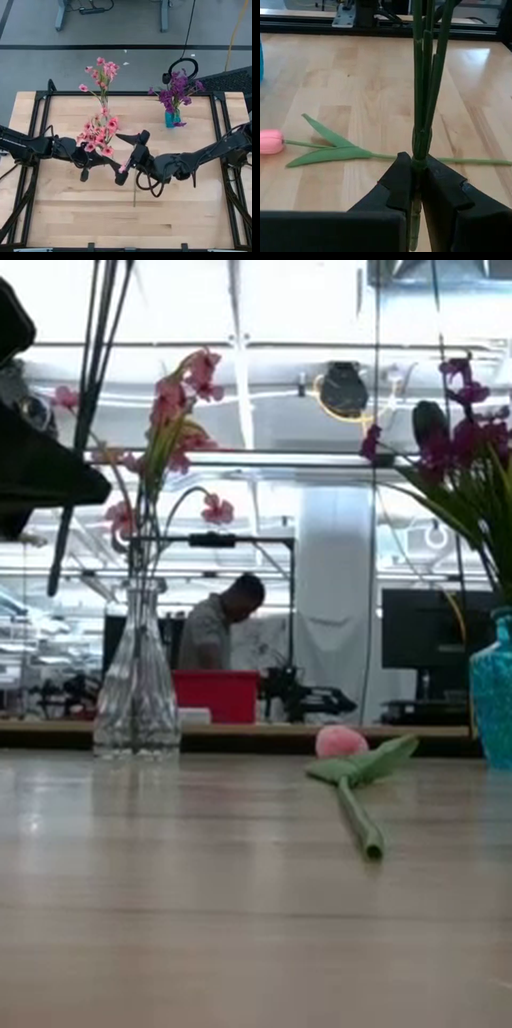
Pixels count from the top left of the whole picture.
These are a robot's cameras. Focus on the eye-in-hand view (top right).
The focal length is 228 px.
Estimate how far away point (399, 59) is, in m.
0.491
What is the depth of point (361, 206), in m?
0.061
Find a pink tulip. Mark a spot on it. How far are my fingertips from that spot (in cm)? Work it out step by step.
Where the fingertips would meet: pixel (414, 167), depth ≈ 11.0 cm
Pink tulip: pixel (266, 142), depth ≈ 26.5 cm
Ahead = object depth - fingertip depth = 26.5 - 11.0 = 15.5 cm
Right of the fingertips ≈ -15.9 cm
Down from the fingertips ≈ -0.3 cm
Straight-line distance = √(ahead² + right² + down²) = √(15.5² + (-15.9)² + (-0.3)²) = 22.2 cm
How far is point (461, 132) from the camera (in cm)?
33.3
